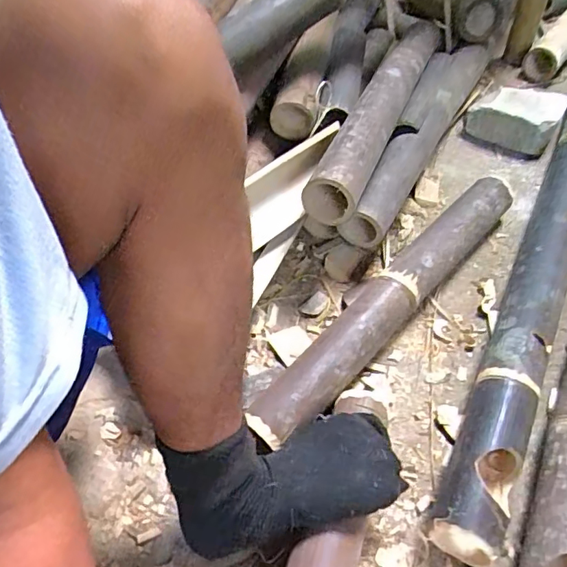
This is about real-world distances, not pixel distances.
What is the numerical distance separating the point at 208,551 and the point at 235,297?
10.97 inches

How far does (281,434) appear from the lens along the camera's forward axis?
0.537 meters

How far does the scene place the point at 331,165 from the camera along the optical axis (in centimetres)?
61.4

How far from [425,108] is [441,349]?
39.0cm

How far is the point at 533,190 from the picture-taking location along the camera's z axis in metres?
0.842

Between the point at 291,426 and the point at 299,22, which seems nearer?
the point at 291,426

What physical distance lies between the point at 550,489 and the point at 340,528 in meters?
0.219

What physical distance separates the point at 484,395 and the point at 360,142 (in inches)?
13.18

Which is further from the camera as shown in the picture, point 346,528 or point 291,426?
point 291,426

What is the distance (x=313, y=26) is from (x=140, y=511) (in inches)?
27.85

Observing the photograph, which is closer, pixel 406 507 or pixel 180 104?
pixel 180 104

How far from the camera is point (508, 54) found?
1.118m

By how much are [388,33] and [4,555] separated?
3.520 ft

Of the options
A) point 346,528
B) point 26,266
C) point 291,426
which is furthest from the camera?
point 291,426

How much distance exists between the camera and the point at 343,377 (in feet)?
1.904

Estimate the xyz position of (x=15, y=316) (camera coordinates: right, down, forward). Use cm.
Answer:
(-11.0, 1.3, 21.4)

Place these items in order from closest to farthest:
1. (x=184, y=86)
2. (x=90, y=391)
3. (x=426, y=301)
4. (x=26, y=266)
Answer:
1. (x=26, y=266)
2. (x=184, y=86)
3. (x=90, y=391)
4. (x=426, y=301)

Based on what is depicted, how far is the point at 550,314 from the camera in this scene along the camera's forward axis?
618 mm

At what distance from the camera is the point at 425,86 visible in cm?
85.9

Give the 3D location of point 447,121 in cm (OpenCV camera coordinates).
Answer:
(28.0, -27.6, 89.1)

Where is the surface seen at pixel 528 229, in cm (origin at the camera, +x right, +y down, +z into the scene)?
(36.8, -8.1, 78.7)

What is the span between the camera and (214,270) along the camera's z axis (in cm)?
33.5

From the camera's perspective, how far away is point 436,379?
643mm
